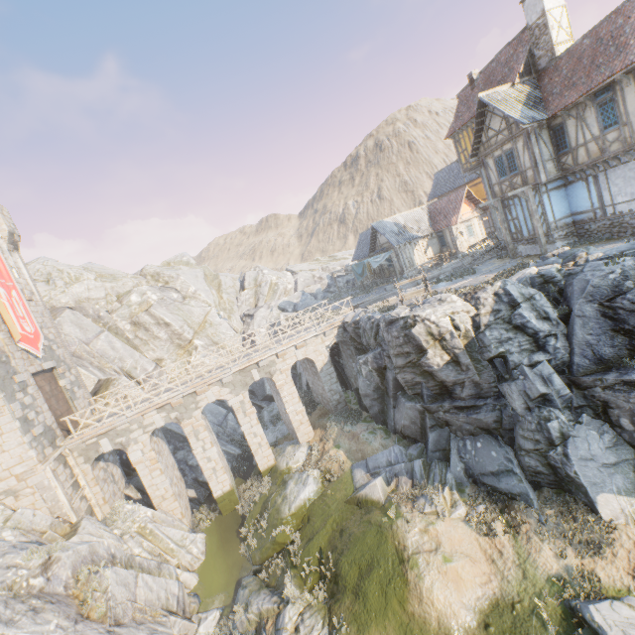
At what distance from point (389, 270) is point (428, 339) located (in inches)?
819

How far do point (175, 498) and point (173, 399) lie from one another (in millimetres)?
5890

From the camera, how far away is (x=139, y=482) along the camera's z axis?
808 inches

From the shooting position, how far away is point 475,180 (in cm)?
3316

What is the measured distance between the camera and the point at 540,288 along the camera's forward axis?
14.1 meters

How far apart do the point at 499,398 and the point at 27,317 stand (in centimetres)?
2527

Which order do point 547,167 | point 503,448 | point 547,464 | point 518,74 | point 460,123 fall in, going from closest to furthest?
1. point 547,464
2. point 503,448
3. point 547,167
4. point 518,74
5. point 460,123

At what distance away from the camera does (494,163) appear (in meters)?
20.0

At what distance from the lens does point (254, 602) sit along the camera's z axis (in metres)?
12.8

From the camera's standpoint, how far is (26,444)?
14.1m

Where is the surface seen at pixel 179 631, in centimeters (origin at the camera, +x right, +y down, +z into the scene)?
(-536, 1217, 1230)

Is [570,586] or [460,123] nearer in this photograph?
[570,586]

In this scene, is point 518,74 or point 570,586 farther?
point 518,74

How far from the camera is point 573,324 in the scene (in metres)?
12.3

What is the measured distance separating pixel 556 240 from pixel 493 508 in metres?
14.9

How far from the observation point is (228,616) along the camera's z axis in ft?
44.1

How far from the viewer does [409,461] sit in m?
16.1

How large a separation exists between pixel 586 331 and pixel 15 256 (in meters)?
31.1

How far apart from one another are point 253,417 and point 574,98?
78.5 feet

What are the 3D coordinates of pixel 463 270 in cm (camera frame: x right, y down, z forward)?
(1022, -329, 2217)

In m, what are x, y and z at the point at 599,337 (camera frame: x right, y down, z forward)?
(10.52, 0.76, 11.84)

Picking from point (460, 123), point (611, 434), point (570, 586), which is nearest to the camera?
point (570, 586)
